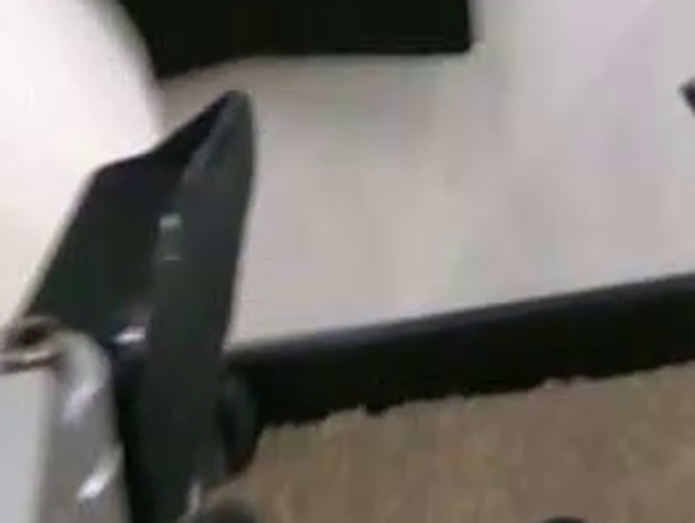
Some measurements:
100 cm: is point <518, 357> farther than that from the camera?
no

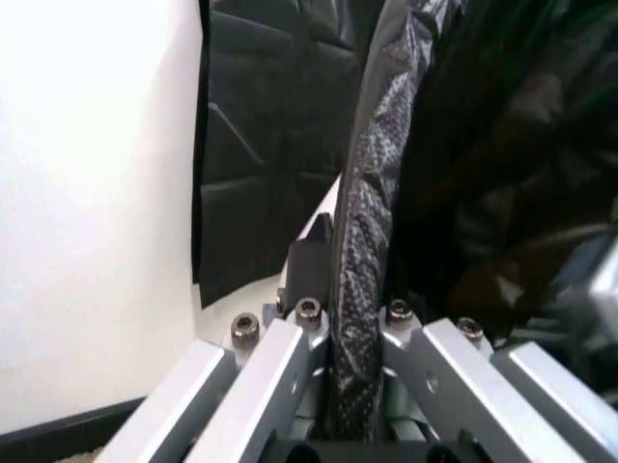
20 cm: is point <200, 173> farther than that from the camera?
yes

